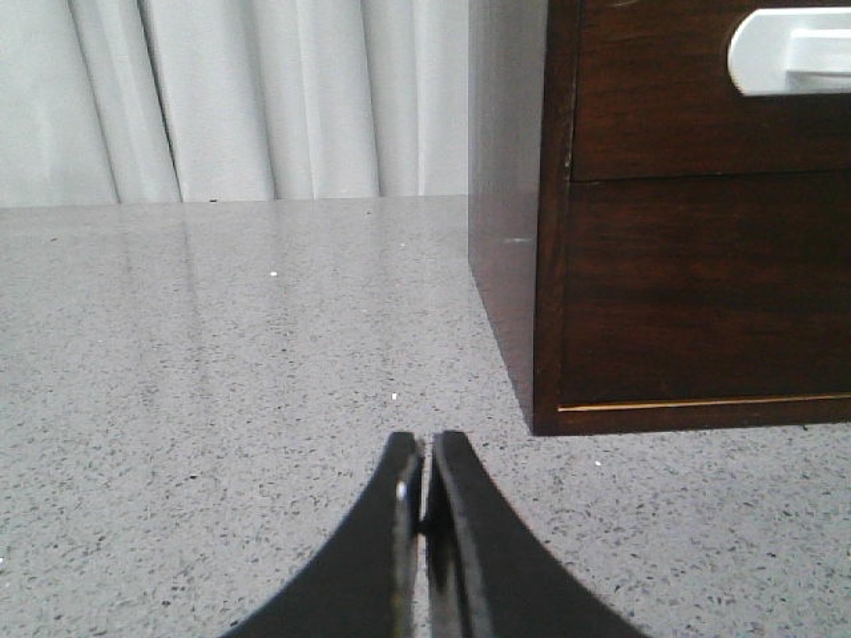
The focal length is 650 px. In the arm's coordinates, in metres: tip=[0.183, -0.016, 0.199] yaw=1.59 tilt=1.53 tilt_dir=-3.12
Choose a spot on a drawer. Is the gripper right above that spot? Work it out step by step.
Drawer: at (705, 87)
Where the gripper would land: below the image
Offset right in the image ≈ 0.109 m
Offset up in the image ≈ 0.163 m
Image right, in the arm's axes = (cos(yaw), sin(yaw)) = (cos(1.59), sin(1.59)) = (-0.019, 1.000)
Image up, in the arm's axes = (-sin(yaw), cos(yaw)) = (-1.000, -0.019)
Move = offset right * image right + offset up * image up = 0.109 * (-0.019, 1.000) + 0.163 * (-1.000, -0.019) = (-0.165, 0.106) m
Target = tip + move = (0.183, -0.016) + (-0.165, 0.106) = (0.018, 0.090) m
Distance to move = sqrt((-0.165)^2 + 0.106^2) = 0.196 m
Lined up (within 0.02 m)? 0.196 >= 0.02, so no
